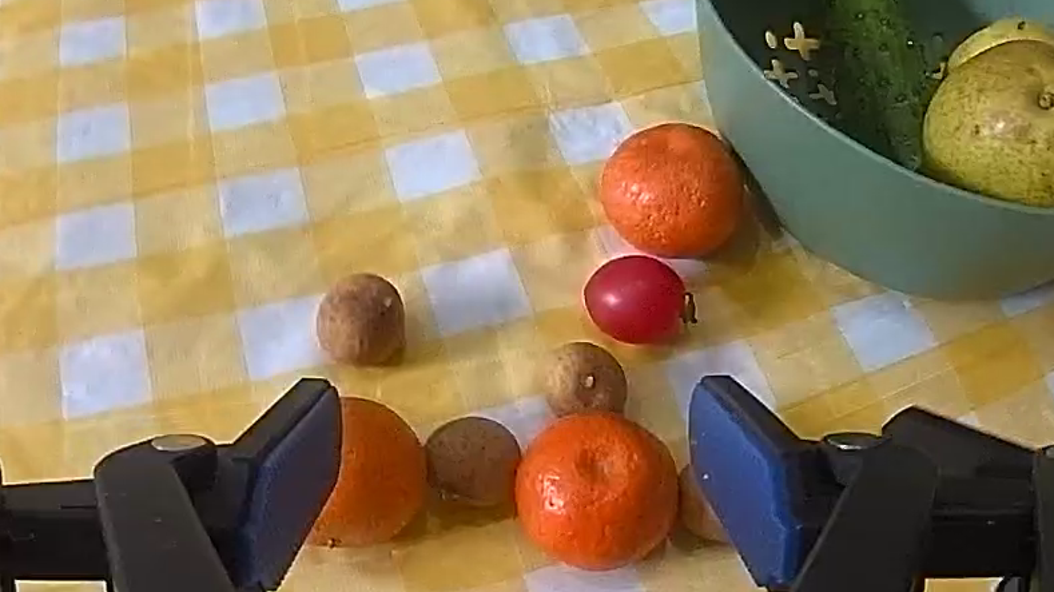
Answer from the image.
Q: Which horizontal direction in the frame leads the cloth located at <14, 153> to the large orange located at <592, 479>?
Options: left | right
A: right
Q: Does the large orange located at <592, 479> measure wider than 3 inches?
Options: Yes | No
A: No
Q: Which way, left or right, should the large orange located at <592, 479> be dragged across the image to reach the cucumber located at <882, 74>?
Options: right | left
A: right
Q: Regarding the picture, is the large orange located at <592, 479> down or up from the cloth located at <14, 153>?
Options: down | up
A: down
